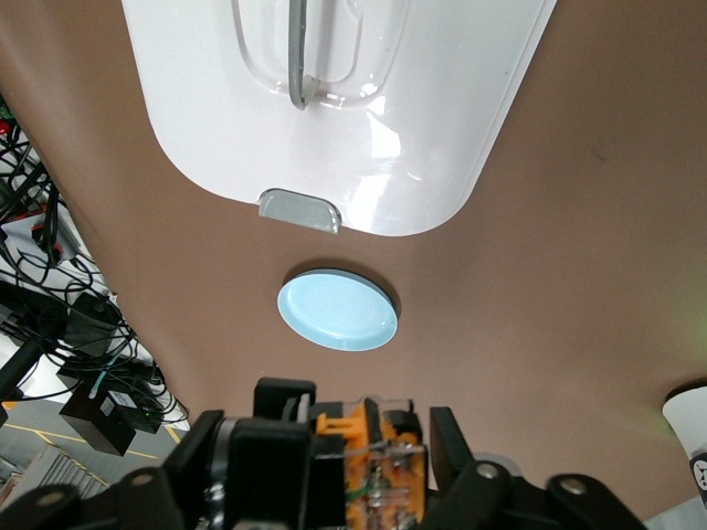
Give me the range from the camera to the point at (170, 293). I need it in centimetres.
Around 74.1 centimetres.
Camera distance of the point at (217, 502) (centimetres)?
Somewhere near 12.4 centimetres.
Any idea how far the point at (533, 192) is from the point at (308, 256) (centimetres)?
Approximately 30.3 centimetres.
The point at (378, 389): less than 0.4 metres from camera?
No
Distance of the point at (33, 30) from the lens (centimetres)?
Its depth is about 43.9 centimetres.
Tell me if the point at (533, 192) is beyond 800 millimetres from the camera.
No
